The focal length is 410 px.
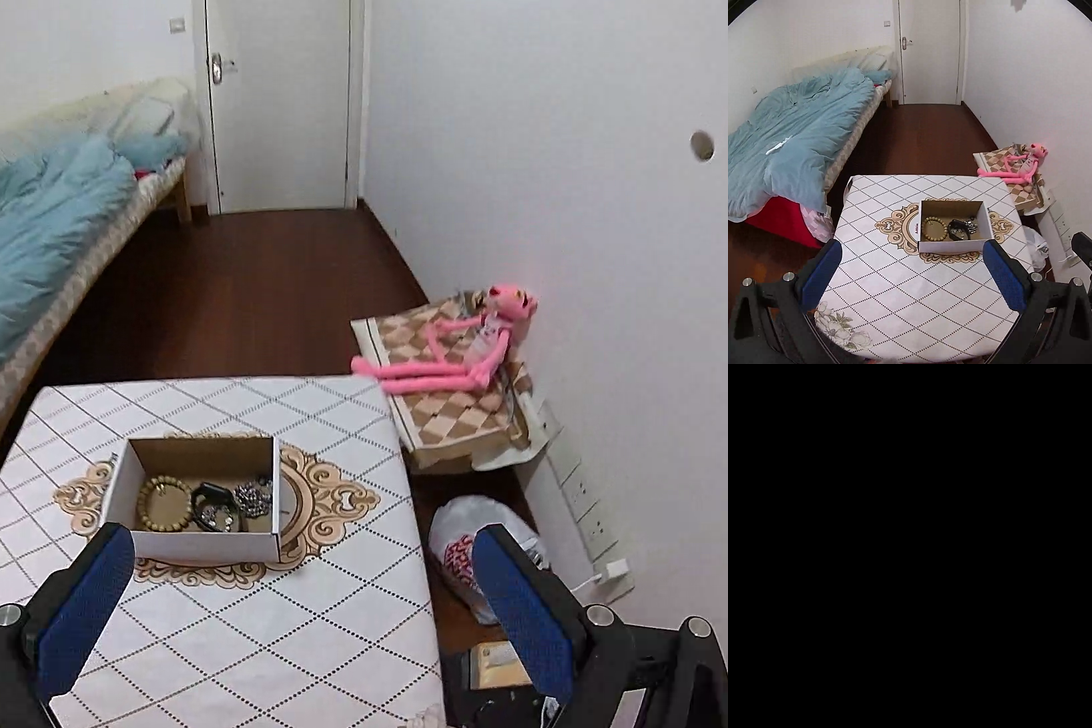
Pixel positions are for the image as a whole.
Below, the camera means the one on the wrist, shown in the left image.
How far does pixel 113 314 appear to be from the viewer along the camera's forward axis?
58.33 inches

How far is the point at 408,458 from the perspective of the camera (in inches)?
34.04

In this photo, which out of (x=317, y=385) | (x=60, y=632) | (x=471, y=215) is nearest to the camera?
(x=60, y=632)

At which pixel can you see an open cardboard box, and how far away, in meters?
(205, 545), 0.351 meters

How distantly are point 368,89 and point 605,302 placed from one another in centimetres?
203.9

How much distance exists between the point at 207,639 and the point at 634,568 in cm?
66.4

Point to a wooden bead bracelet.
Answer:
[160,503]

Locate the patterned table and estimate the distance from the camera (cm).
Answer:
(252, 657), 30.8 cm

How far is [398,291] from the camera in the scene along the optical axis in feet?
5.778

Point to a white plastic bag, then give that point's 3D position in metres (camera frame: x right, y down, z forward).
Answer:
(451, 520), at (0.196, 0.329, 0.831)

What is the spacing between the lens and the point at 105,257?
103.2 cm

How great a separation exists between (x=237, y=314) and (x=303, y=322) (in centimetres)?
25.8

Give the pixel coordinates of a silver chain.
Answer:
(254, 493)

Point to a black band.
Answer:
(208, 498)

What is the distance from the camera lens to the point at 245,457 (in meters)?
0.450

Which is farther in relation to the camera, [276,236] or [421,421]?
[276,236]

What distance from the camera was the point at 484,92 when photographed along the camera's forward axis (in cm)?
91.9

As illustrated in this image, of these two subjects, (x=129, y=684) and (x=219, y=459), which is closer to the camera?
(x=129, y=684)

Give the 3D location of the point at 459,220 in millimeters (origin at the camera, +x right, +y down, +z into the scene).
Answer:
(310, -451, 1220)

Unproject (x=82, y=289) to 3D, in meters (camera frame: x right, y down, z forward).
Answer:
(-0.717, -0.215, 0.878)

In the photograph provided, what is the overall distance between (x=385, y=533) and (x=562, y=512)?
527 millimetres

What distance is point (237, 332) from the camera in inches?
56.39

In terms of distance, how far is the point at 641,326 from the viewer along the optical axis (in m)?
0.563
